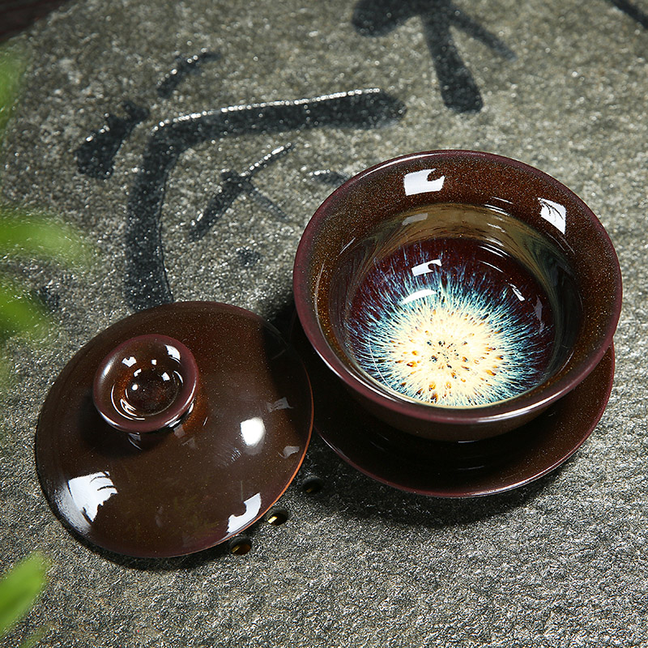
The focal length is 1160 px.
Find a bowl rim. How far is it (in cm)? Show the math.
Location: (428, 409)
Edge pixels: (292, 275), (608, 346)
Size in the image = sqrt((608 - 292)^2 + (346 - 275)^2) = 324 px
Physical size ≈ 9.4 cm
Depth = focal length * physical size / size in the image = 1160 * 9.4 / 324 = 33.7 cm
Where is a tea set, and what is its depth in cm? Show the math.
Location: (376, 349)
Edge pixels: (44, 483), (615, 256)
Size in the image = sqrt((615 - 44)^2 + (483 - 256)^2) = 614 px
Physical size ≈ 19.3 cm
Depth = focal length * physical size / size in the image = 1160 * 19.3 / 614 = 36.5 cm
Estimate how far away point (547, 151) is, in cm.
45.7
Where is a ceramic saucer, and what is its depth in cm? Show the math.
Location: (454, 457)
Edge pixels: (316, 428), (581, 442)
Size in the image = sqrt((581 - 316)^2 + (442 - 428)^2) = 265 px
Physical size ≈ 8.2 cm
Depth = focal length * physical size / size in the image = 1160 * 8.2 / 265 = 35.9 cm
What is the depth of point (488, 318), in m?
0.385
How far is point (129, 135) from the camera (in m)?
0.464
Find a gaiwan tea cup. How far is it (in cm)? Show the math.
Location: (456, 292)
Edge pixels: (296, 272), (619, 311)
Size in the image = sqrt((619 - 296)^2 + (311 - 272)^2) = 325 px
Physical size ≈ 10.6 cm
Depth = focal length * physical size / size in the image = 1160 * 10.6 / 325 = 37.8 cm
